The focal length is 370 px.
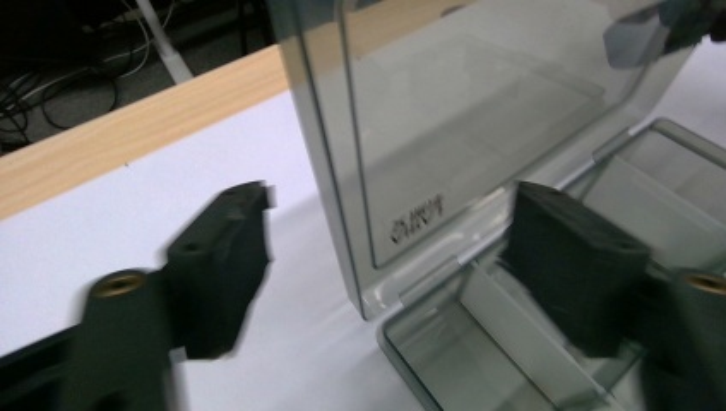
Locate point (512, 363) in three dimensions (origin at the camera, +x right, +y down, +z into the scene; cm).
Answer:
(7.0, 7.4, 17.3)

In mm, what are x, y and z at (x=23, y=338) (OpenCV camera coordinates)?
(-177, 69, 192)

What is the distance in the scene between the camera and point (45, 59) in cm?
137.2

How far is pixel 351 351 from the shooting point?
0.18 m

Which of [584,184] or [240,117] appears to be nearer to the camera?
[584,184]

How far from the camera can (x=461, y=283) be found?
16.0cm

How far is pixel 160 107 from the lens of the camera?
1.082ft

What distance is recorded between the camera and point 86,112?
132.8cm

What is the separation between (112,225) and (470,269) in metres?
0.22

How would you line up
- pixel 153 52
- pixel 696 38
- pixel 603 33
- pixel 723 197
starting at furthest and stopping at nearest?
1. pixel 153 52
2. pixel 723 197
3. pixel 696 38
4. pixel 603 33

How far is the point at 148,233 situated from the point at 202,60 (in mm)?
1470

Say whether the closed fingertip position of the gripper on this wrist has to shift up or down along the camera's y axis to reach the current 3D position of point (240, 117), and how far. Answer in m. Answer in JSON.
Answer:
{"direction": "up", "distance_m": 0.070}

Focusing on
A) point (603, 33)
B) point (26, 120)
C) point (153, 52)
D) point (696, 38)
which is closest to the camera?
point (603, 33)

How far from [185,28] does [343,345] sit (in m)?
1.83

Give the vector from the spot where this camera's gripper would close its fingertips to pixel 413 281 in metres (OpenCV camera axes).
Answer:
(0.011, 0.030, 0.045)

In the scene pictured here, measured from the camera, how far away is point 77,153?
0.30m

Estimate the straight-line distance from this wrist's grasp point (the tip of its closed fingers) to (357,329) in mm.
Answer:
97

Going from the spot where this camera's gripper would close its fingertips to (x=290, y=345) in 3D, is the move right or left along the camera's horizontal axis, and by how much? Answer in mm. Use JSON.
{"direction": "left", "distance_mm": 46}

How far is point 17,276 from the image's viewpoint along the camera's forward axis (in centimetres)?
21.3

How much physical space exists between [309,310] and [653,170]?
0.712 ft

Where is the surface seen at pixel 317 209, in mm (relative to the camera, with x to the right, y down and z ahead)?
(-28, 3, 230)

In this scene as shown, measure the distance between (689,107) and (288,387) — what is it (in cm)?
32.6

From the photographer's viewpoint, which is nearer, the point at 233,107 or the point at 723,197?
the point at 723,197

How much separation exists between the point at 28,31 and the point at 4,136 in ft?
1.27

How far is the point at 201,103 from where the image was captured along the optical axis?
12.98 inches

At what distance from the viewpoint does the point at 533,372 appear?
6.39 inches

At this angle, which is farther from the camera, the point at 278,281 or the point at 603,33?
the point at 278,281
